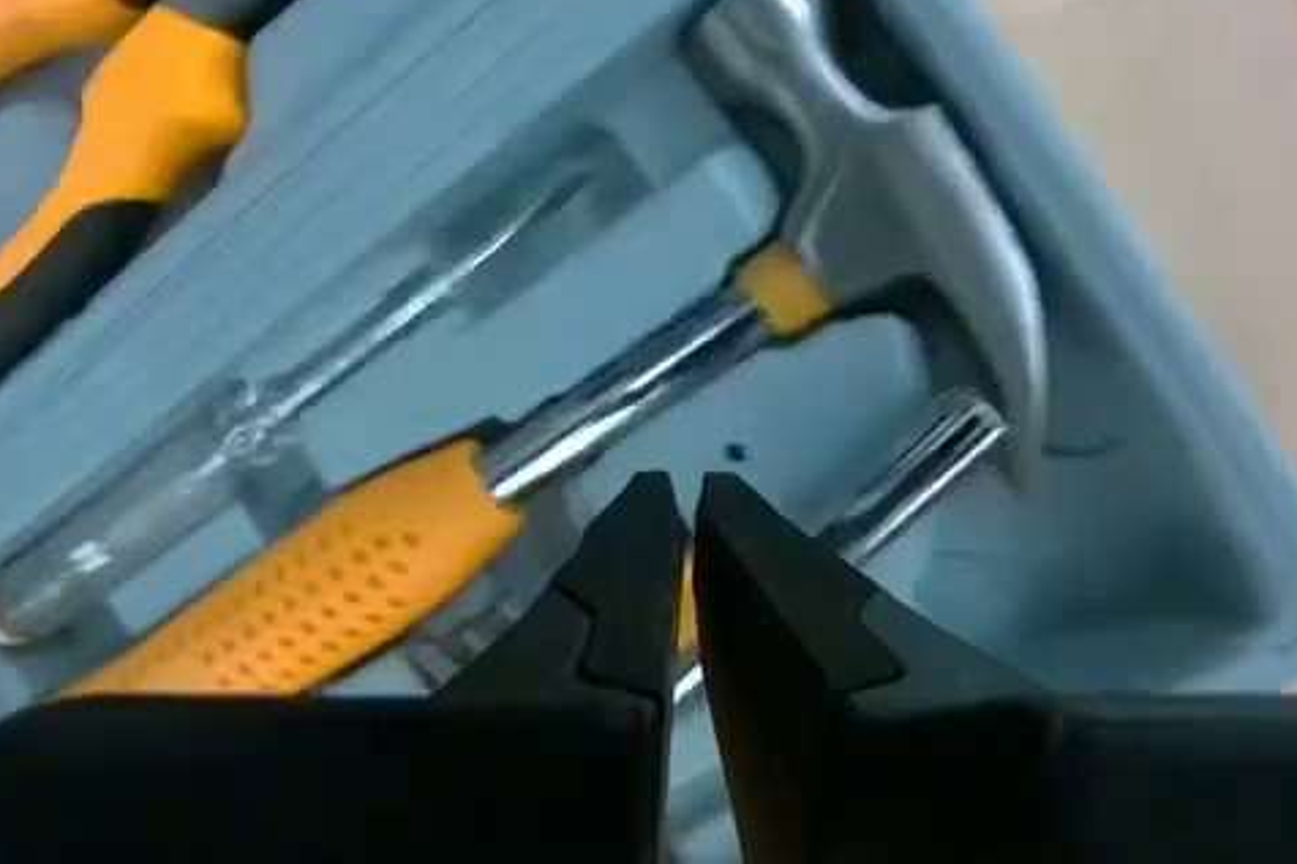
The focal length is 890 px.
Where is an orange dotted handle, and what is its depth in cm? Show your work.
Location: (350, 579)
Opposite edges: (261, 554), (342, 667)
Size in pixels = √((342 - 261)² + (667 - 554)²) = 139 px
Real size ≈ 2.2 cm
Depth = focal length · real size / size in pixels = 890 · 2.2 / 139 = 14.1 cm
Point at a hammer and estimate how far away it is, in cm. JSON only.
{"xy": [889, 219], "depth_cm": 12.0}
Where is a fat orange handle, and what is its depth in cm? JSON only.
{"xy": [36, 6], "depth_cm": 13.9}
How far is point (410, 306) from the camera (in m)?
0.138
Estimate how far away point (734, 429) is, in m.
0.131
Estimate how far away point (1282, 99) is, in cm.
12.3
